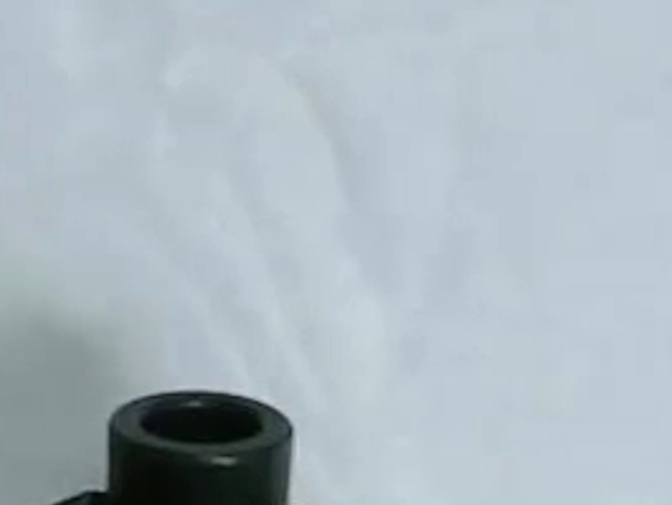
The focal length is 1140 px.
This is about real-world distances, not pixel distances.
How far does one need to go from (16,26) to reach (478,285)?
0.208ft

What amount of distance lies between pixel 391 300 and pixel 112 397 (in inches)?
1.45

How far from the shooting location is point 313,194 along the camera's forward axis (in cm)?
14.0

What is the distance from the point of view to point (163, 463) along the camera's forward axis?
110 mm

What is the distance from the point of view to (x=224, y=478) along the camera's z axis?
4.34 inches

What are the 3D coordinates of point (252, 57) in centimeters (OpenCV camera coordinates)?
(-1.0, -2.3, 13.8)

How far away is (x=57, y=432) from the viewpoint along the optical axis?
0.141 meters

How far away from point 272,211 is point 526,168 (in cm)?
3.0

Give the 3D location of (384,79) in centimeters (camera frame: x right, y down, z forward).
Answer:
(0.6, -2.0, 13.9)

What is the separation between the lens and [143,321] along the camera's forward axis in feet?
0.460

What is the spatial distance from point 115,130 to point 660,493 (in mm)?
81

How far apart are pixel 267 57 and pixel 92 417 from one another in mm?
49

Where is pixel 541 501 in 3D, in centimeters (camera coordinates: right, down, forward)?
(2.6, 3.1, 14.4)

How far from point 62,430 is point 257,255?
0.033 m

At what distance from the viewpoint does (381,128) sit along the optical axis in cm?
13.9

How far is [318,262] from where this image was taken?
14.0 centimetres

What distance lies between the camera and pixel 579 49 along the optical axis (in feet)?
0.457

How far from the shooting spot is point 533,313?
14.2cm
